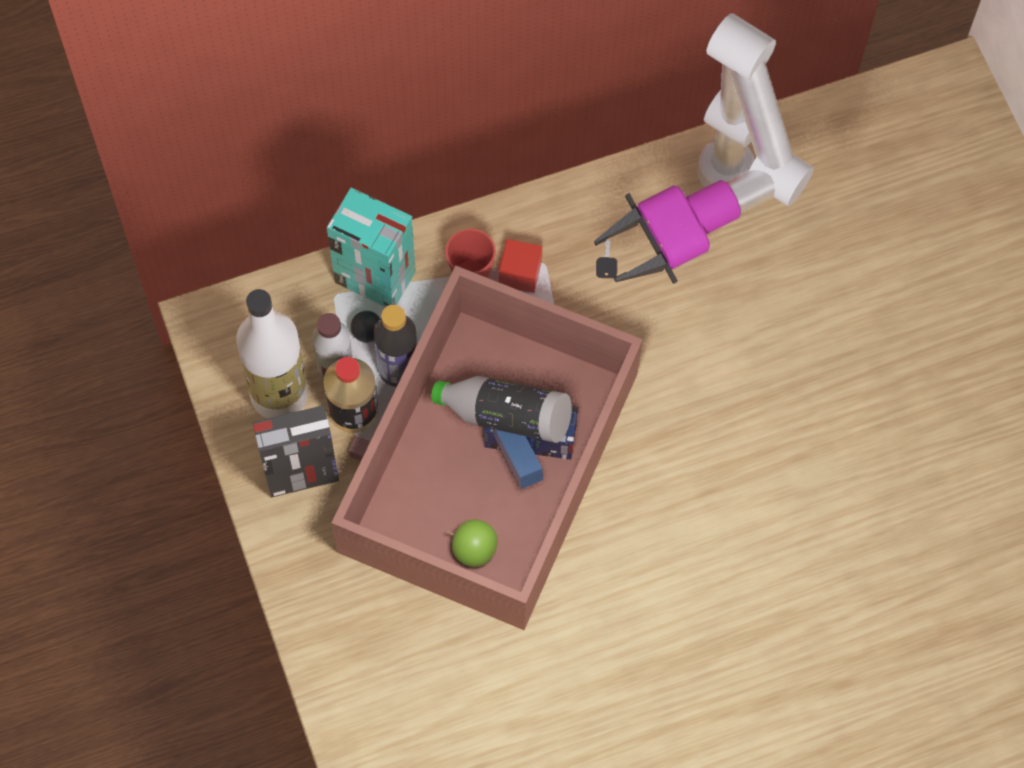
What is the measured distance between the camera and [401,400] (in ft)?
9.82

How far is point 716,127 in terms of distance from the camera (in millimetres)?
3086

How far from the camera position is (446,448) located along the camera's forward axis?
10.113 ft

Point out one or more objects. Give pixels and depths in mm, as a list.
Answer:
- bottle [330, 342]: 3013 mm
- block [520, 458]: 2970 mm

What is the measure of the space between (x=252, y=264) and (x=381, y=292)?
26.91 inches

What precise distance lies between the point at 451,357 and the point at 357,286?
0.16 metres

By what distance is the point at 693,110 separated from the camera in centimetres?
382.5

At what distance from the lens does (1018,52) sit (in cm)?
318.8

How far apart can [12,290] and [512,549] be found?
1287 mm

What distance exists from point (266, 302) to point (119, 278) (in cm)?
118.0

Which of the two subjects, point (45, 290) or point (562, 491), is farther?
point (45, 290)

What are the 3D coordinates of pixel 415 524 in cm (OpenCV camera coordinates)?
(-12.4, 18.0, 304.3)

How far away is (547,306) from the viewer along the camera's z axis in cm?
303.1

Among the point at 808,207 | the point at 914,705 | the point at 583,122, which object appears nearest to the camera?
the point at 914,705

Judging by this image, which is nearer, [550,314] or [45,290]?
[550,314]

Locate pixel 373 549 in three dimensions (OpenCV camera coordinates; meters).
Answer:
(-0.172, 0.206, 2.948)

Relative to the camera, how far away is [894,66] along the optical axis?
10.841 feet

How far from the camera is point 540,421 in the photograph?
9.577 feet
